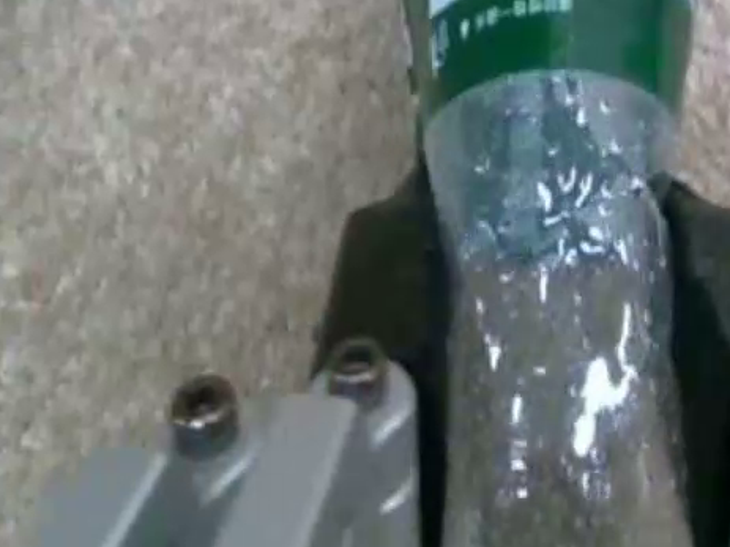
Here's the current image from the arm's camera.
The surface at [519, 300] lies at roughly 0.104m from the camera.
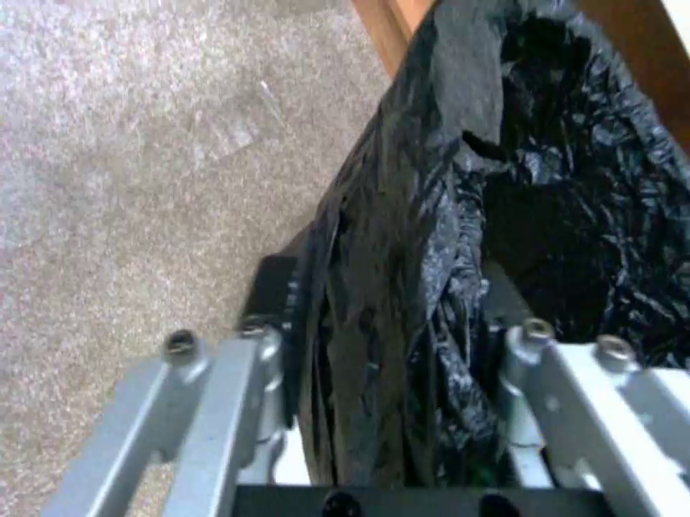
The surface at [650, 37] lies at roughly 0.327m from the camera.
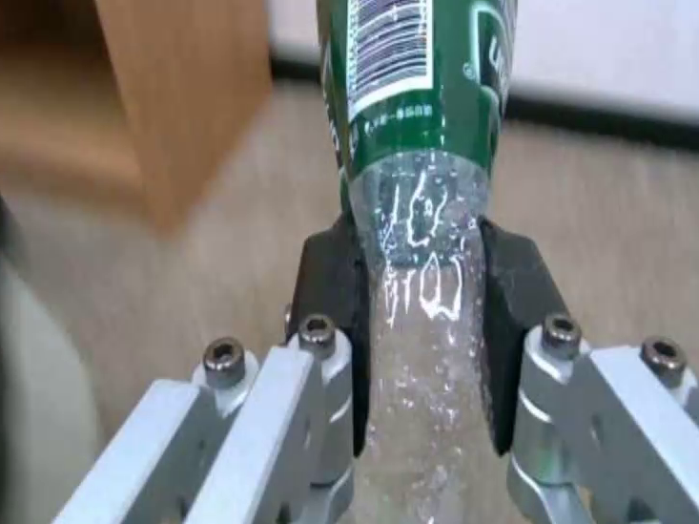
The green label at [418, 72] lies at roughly 0.114m from the camera.
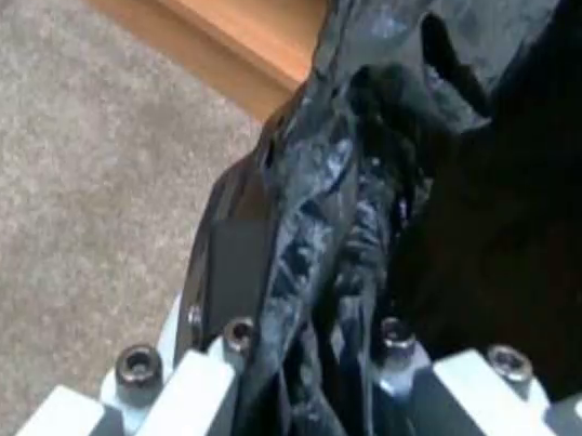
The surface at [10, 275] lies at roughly 0.406m from the camera.
